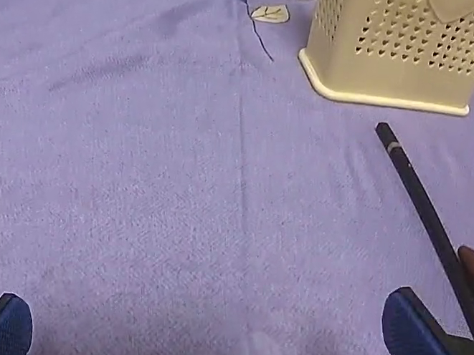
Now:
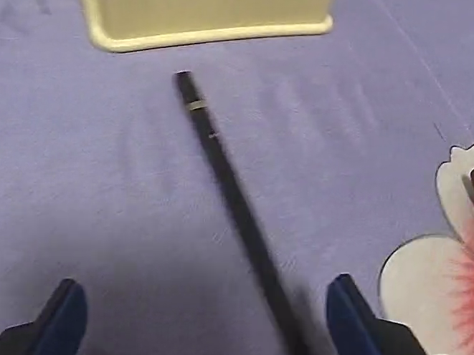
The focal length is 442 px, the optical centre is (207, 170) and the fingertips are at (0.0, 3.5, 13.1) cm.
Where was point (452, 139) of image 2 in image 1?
out of view
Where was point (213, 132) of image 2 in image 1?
[409, 163]
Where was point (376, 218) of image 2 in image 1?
out of view
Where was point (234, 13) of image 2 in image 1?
[411, 89]
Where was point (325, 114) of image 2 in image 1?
[470, 170]
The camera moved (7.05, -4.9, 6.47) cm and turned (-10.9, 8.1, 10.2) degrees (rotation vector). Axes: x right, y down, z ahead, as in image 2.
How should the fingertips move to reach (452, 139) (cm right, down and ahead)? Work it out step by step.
Match in image 1: out of view, so can't triangulate
Depth by eye ≈ 19.7 cm
Right of the camera ≈ 12.3 cm
Down from the camera ≈ -1.5 cm
Offset = (right, down, depth) - fingertips = (12.3, -1.5, 19.7) - (0.0, 3.5, 13.1) = (12.3, -5.0, 6.6) cm
Between the fingers? no
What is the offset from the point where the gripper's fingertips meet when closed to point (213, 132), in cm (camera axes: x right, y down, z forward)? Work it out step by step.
Match in image 1: (409, 163)
Lens distortion: too large to triangulate
Depth by eye ≈ 17.3 cm
Right of the camera = (x - centre x) × depth / focal length = (213 - 207) × 17.3 / 442 = 0.2 cm
Down from the camera = (y - centre y) × depth / focal length = (132 - 170) × 17.3 / 442 = -1.5 cm
Offset = (right, down, depth) - fingertips = (0.2, -1.5, 17.3) - (0.0, 3.5, 13.1) = (0.2, -5.0, 4.2) cm
Between the fingers? no
